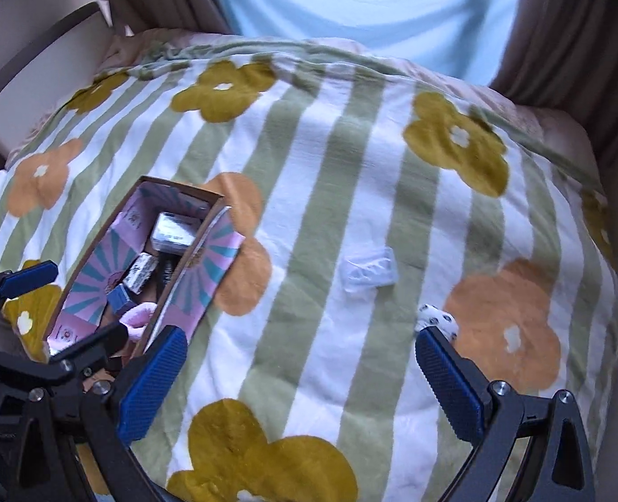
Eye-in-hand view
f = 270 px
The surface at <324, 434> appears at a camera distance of 28.1 cm.
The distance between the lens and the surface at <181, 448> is 26.5 cm.
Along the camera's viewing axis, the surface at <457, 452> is 25.3 cm out.
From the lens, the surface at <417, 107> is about 49.8 cm away.
